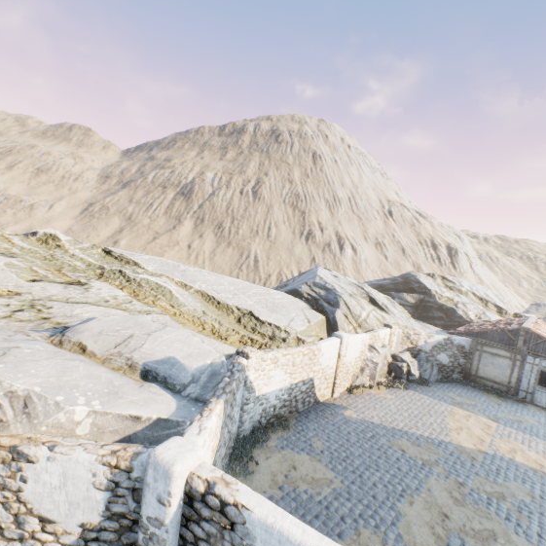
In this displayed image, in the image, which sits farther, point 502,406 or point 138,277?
point 502,406

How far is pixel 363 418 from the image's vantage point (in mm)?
13622

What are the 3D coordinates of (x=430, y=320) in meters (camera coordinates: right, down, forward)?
(16.55, 5.02, 32.19)

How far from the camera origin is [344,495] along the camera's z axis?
28.9ft

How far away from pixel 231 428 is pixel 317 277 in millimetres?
16406

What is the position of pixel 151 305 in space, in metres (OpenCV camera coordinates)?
(-5.13, 1.37, 13.20)

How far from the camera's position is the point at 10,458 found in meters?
5.12

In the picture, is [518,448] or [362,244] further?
[362,244]

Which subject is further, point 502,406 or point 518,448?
point 502,406

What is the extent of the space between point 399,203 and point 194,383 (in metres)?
74.7

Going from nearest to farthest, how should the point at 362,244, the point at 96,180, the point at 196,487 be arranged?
the point at 196,487 < the point at 362,244 < the point at 96,180

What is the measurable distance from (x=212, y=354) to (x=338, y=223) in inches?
2125

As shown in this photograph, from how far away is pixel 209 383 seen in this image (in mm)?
9168

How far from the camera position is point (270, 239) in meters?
53.8

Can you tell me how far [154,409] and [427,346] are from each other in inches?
742

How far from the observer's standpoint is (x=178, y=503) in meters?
4.75

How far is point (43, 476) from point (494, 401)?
21.7m

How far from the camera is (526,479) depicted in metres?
10.8

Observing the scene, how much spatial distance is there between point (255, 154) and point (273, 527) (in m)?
78.8

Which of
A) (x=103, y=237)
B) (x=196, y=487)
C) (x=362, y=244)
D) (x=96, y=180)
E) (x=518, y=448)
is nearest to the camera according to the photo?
(x=196, y=487)

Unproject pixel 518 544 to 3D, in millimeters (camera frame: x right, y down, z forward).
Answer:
(6534, 7228, 7885)

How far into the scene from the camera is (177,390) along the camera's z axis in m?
8.47

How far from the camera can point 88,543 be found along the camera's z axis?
202 inches
